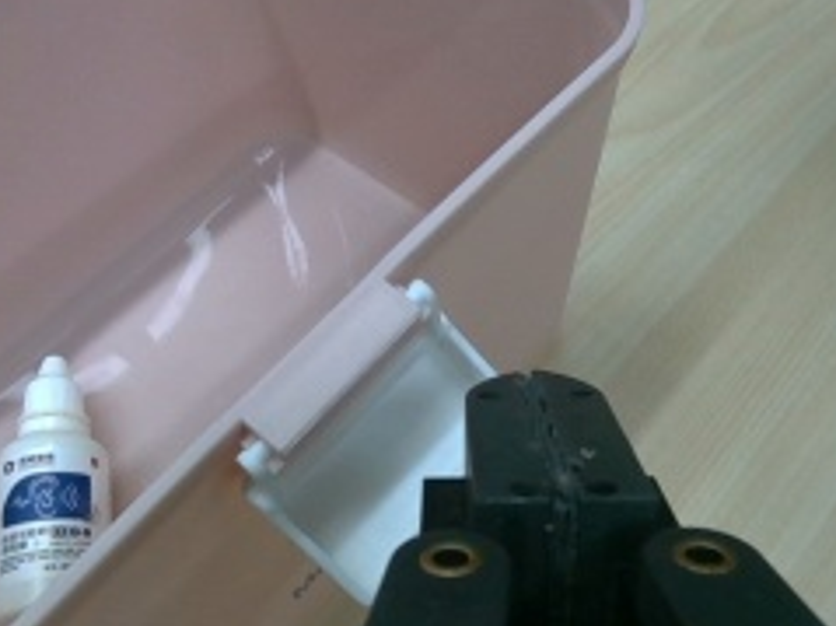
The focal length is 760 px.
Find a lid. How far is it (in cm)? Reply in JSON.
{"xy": [351, 410], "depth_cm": 12.4}
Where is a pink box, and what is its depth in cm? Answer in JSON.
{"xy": [131, 166], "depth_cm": 25.9}
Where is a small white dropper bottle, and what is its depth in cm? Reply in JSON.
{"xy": [54, 512], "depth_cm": 20.6}
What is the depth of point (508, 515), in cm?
7.9
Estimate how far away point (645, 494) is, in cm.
8.0
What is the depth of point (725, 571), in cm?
6.9
